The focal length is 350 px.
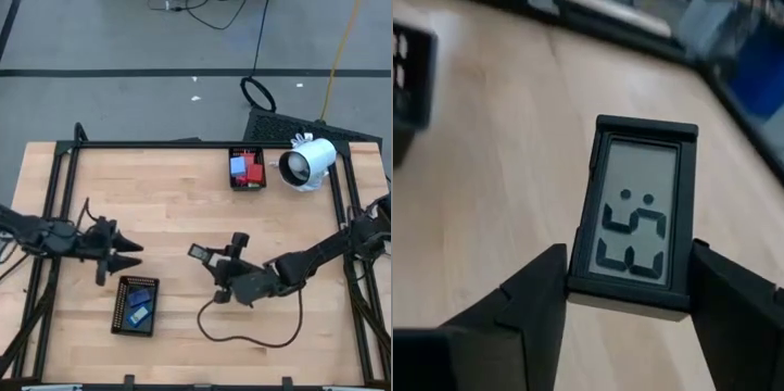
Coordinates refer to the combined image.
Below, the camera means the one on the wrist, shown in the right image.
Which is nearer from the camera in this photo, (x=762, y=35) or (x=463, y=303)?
(x=463, y=303)

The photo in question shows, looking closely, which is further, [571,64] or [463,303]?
[571,64]

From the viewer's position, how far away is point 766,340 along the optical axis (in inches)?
2.41

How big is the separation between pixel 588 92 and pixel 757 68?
299.0cm

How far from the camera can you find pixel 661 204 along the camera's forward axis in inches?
3.91

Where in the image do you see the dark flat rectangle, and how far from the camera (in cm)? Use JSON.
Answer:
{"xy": [637, 217], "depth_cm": 9.7}

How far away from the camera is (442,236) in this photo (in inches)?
8.48

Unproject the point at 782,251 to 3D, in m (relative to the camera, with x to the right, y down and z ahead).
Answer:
(0.212, 0.061, 0.380)

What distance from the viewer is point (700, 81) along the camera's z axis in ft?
1.964

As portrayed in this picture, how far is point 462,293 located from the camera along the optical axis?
199mm

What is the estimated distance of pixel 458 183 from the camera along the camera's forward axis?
0.245 metres

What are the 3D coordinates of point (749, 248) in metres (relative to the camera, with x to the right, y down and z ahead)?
(0.165, 0.054, 0.356)

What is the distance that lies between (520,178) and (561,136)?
2.99 inches

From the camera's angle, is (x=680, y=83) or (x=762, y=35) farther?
(x=762, y=35)

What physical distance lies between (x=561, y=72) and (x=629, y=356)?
309 mm

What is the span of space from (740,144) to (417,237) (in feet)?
1.472

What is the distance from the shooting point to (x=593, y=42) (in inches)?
19.62

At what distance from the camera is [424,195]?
0.227m
